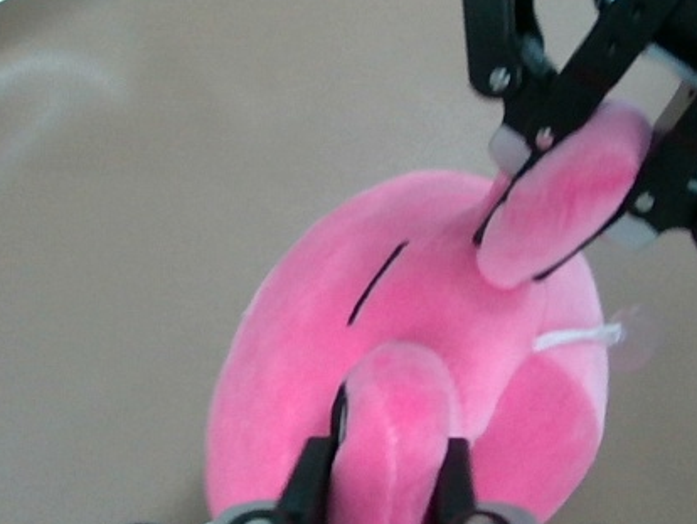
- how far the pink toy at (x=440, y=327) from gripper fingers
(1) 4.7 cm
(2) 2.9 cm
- 1
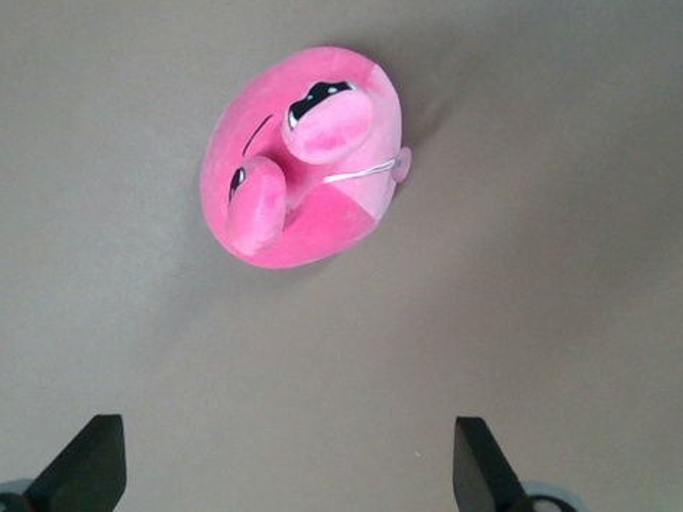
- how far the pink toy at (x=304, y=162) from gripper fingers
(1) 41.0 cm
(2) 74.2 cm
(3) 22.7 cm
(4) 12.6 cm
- 3
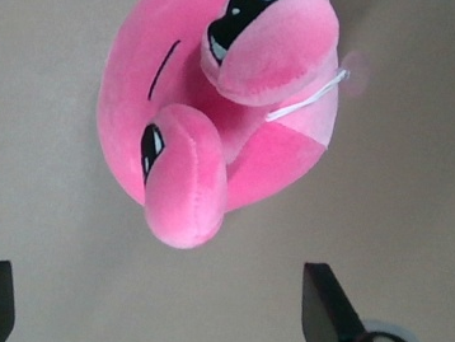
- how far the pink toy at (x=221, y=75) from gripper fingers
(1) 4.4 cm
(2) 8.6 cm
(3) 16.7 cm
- 2
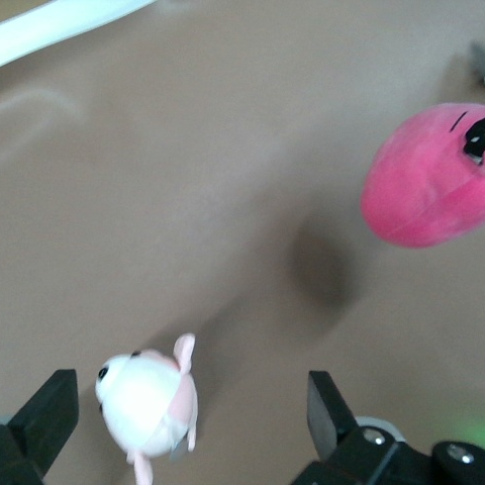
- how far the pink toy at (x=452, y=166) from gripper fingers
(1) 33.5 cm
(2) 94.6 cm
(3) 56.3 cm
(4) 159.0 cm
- 1
